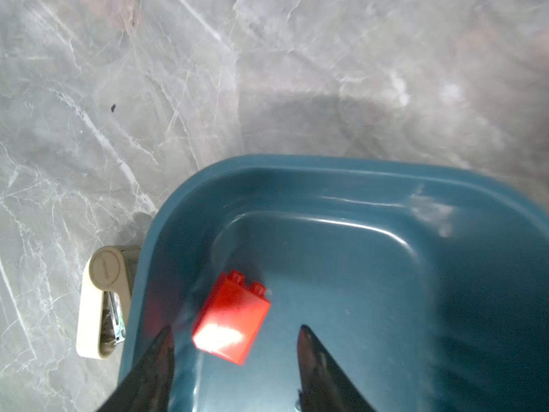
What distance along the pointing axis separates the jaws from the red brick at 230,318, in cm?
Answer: 2 centimetres
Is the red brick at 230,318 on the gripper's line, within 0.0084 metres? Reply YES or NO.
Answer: NO
